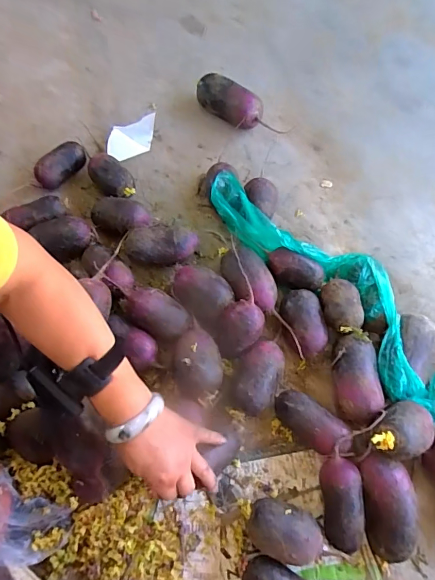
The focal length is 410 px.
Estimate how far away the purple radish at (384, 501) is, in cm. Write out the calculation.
Edges: (380, 454), (392, 563)
Real size: about 14.1 cm
Size in pixels = sqrt((392 - 380)^2 + (563 - 454)^2) = 110 px
Depth = focal length * real size / size in pixels = 410 * 14.1 / 110 = 52.6 cm
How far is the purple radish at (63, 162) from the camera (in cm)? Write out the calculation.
Edges: (37, 182), (82, 146)
Real size: about 10.4 cm
Size in pixels = sqrt((82 - 37)^2 + (182 - 146)^2) = 58 px
Depth = focal length * real size / size in pixels = 410 * 10.4 / 58 = 73.5 cm
